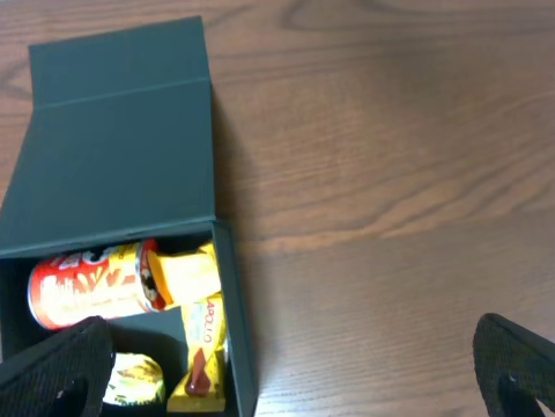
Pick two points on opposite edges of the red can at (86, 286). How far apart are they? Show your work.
Actual size ≈ 10.5 cm
Edges: (28, 297), (150, 275)
Apparent size = √((150 − 28)² + (297 − 275)²) = 124 px
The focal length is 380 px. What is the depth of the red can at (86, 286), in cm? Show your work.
Distance = focal length × actual size ÷ apparent size = 380 × 10.5 ÷ 124 = 32.2 cm
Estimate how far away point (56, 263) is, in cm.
33.7
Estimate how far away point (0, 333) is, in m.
0.31
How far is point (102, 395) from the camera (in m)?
0.09
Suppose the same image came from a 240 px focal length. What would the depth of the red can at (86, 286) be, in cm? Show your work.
Distance = focal length × actual size ÷ apparent size = 240 × 10.5 ÷ 124 = 20.3 cm
